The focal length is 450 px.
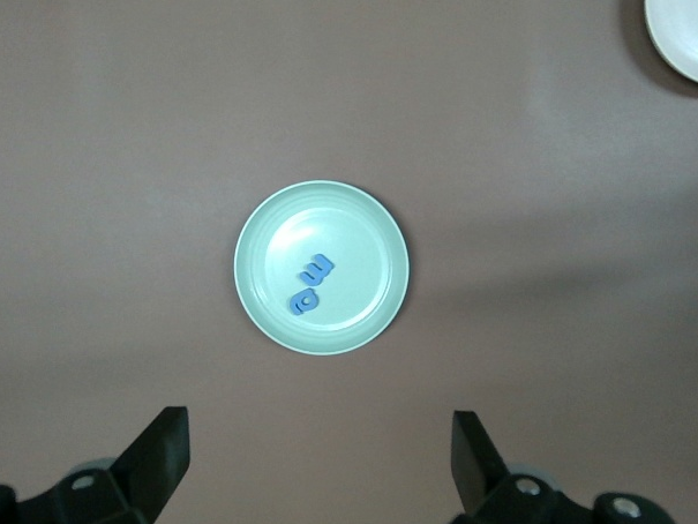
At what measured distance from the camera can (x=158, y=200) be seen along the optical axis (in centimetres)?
53.6

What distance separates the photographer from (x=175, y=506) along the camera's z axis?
57.6 cm

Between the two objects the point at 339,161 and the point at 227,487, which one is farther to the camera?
the point at 227,487

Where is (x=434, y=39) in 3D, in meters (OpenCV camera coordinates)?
(0.096, -0.251, 0.503)

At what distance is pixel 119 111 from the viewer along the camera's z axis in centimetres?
52.9

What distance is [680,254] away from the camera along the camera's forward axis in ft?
1.680

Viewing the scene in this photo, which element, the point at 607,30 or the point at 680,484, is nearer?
the point at 607,30

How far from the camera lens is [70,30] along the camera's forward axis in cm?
52.3

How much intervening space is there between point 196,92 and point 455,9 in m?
0.310

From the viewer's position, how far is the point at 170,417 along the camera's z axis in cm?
13.8

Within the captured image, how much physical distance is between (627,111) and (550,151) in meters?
0.094

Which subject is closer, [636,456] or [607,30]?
[607,30]

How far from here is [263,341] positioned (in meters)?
0.547

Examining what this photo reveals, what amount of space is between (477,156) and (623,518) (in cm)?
46.4

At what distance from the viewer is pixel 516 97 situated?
504mm

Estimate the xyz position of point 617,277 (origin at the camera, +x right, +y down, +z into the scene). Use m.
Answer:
(0.314, 0.018, 0.518)

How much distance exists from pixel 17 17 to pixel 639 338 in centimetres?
82.5

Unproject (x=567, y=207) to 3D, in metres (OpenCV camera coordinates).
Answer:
(0.251, -0.063, 0.513)

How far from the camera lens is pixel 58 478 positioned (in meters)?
0.580

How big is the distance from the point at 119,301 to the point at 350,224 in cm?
30.2

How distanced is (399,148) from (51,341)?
494 millimetres
